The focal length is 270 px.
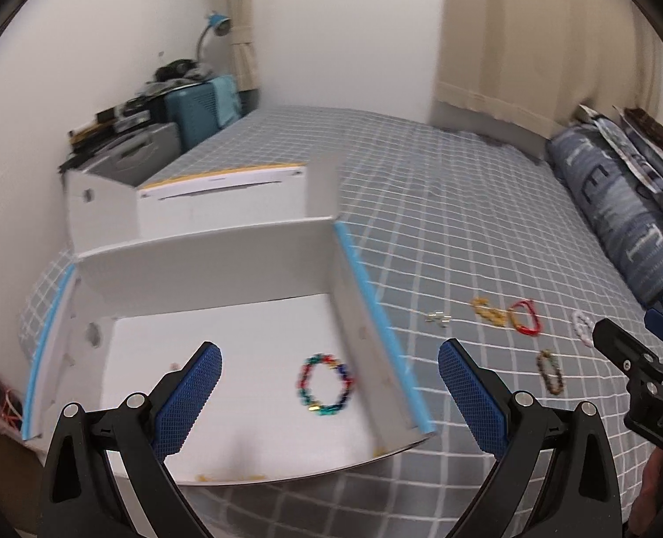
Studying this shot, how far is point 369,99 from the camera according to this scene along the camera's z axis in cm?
102.3

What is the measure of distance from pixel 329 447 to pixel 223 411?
11.4 centimetres

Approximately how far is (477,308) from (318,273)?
0.237 m

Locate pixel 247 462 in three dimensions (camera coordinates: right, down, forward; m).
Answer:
(-0.080, 0.186, 0.200)

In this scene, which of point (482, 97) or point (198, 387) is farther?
point (482, 97)

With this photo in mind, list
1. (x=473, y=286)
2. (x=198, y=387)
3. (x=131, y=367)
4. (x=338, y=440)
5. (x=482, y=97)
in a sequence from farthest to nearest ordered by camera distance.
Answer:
(x=482, y=97)
(x=473, y=286)
(x=131, y=367)
(x=338, y=440)
(x=198, y=387)

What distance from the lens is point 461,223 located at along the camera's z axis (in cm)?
54.0

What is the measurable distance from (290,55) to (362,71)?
35.0cm

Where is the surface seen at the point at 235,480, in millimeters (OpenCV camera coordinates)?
(-90, 201, 185)

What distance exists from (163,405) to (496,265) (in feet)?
1.703

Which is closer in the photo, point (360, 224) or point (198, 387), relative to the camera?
point (198, 387)

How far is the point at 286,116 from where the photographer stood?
3.363 feet

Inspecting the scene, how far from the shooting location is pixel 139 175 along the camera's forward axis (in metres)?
0.688

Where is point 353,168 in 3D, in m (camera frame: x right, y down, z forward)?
(0.062, -0.283, 0.723)

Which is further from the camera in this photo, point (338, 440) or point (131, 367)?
point (131, 367)

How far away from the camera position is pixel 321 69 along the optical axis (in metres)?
0.974

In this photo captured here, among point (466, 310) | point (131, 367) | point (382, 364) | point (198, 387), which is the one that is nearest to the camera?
point (198, 387)

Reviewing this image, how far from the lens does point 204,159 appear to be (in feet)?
2.489

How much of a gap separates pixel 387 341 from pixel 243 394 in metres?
0.170

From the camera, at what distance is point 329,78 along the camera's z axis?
1000 millimetres

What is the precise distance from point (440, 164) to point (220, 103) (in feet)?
3.017

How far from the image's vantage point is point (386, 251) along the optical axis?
447mm

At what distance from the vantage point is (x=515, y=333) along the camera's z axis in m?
0.316
